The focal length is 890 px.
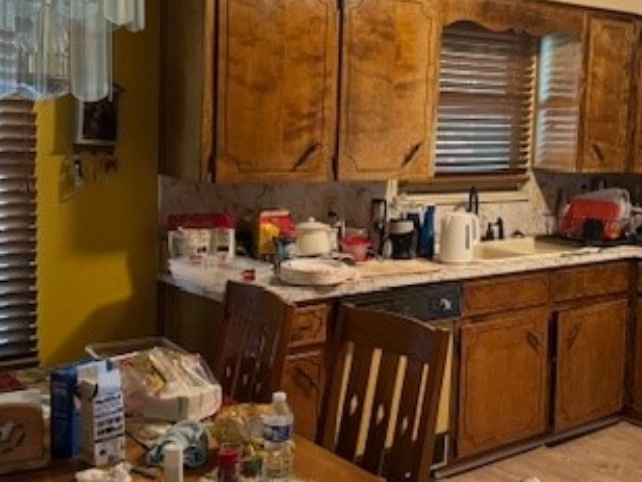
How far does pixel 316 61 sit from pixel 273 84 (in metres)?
0.21

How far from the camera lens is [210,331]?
341 centimetres

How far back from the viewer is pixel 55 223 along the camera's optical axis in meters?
3.37

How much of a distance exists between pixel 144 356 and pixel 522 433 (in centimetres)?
216

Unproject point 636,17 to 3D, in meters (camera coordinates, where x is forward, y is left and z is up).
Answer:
(4.53, -1.68, 1.19)

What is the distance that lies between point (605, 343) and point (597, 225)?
2.02ft

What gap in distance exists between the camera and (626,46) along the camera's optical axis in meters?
4.52

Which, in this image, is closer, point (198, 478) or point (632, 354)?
point (198, 478)

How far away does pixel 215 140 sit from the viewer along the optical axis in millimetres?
3305

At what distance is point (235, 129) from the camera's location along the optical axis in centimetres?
333

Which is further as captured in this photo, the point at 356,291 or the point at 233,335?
the point at 356,291

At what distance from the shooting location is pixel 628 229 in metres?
4.55

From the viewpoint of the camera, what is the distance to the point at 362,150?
3.66 meters

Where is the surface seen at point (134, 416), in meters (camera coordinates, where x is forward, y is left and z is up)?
(2.24, 0.44, -0.42)

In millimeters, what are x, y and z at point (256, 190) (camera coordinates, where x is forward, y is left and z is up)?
(3808, 263, 216)

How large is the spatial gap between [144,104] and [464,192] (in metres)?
1.70

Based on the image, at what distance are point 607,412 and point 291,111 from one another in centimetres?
222

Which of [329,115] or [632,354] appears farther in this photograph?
[632,354]

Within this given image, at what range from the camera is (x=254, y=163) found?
3398mm

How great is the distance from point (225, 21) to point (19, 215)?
99cm

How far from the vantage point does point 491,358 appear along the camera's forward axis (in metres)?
3.80

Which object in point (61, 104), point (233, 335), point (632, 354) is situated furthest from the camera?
point (632, 354)

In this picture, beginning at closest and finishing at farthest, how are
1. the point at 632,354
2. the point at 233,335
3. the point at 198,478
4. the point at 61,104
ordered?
the point at 198,478 → the point at 233,335 → the point at 61,104 → the point at 632,354
